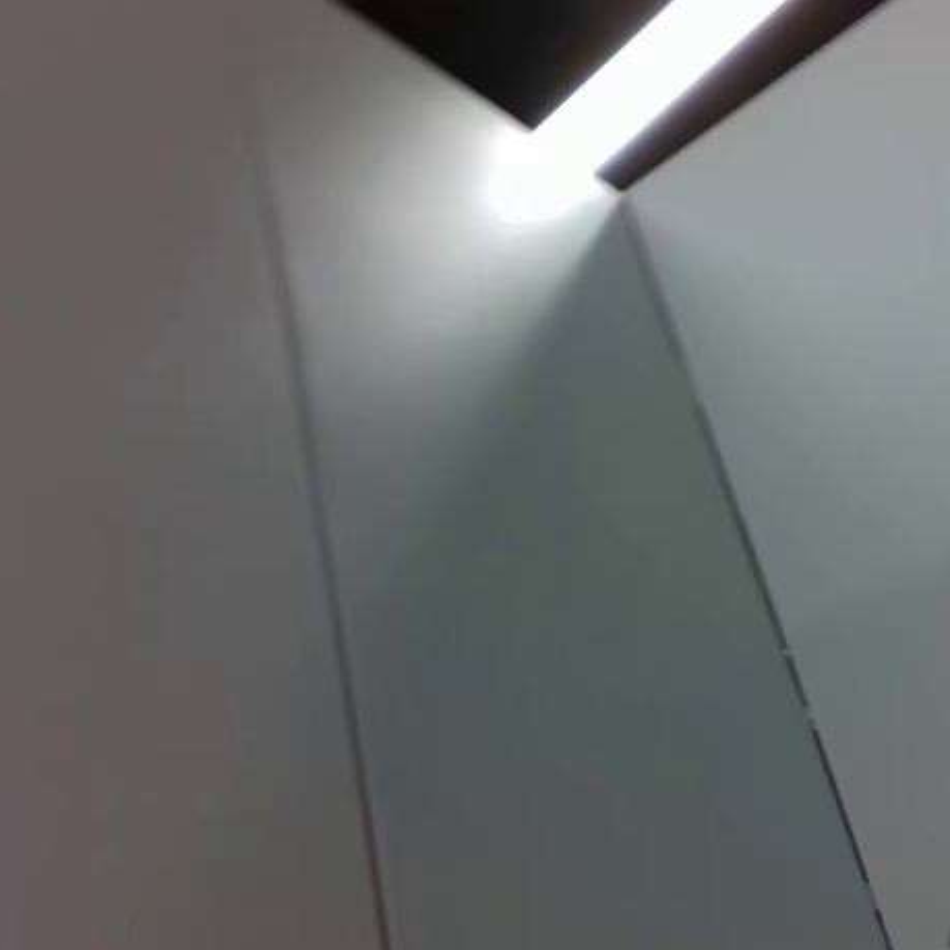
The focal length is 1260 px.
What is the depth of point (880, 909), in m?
0.79
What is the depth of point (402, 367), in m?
0.68
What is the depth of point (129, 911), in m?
0.41
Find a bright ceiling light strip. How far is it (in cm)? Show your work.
Location: (692, 34)
Edges: (632, 39), (679, 92)
Size in the image = √((679 − 632)² + (92 − 39)²) = 71 px
Actual size ≈ 19.2 cm
Depth = focal length × actual size / size in the image = 1260 × 19.2 / 71 = 340.7 cm
